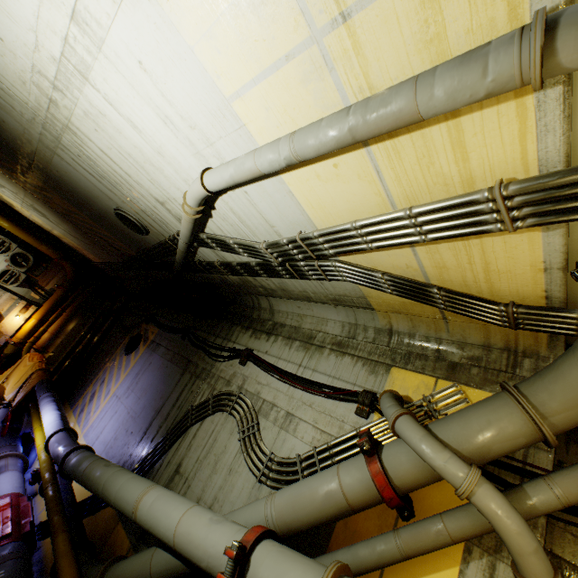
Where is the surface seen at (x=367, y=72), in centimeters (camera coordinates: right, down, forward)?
(52, -143, 191)

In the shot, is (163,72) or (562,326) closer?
(163,72)

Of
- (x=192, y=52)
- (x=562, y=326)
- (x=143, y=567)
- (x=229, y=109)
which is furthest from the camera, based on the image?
(x=143, y=567)

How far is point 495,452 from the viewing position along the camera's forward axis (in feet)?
8.95

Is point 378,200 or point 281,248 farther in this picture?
point 281,248

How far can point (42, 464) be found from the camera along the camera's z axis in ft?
21.5

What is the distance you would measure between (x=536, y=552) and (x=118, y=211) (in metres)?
7.85

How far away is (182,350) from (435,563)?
695cm

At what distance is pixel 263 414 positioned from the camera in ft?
17.3

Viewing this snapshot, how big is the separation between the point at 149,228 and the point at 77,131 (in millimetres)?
2416

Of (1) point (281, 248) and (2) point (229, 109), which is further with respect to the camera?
(1) point (281, 248)

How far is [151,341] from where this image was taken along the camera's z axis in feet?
31.6

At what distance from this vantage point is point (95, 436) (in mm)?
8086

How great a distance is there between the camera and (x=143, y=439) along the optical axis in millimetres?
6812

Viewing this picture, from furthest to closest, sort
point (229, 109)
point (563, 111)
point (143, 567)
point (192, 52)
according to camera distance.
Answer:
point (143, 567) > point (229, 109) > point (192, 52) > point (563, 111)

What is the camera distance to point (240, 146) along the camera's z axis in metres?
3.02

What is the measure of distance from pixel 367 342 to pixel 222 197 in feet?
10.7

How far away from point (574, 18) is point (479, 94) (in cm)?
38

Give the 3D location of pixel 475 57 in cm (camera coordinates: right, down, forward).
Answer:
(93, -115, 144)

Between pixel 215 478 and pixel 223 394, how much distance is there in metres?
1.50

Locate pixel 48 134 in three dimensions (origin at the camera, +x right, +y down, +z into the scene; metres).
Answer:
(-4.09, -2.63, 4.91)

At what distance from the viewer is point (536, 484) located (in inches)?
103

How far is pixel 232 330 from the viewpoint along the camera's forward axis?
7.36 meters
